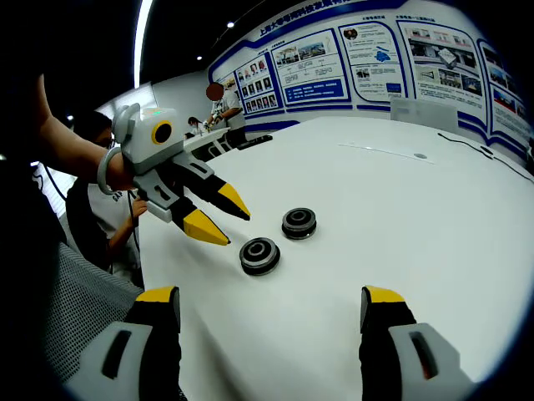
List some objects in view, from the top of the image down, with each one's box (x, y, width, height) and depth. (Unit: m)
blue white wall poster: [271, 29, 78, 76]; 1.863 m
blue white wall poster: [235, 55, 44, 59]; 2.751 m
black metal bearing: [282, 208, 35, 32]; 0.209 m
black metal bearing: [239, 237, 41, 39]; 0.176 m

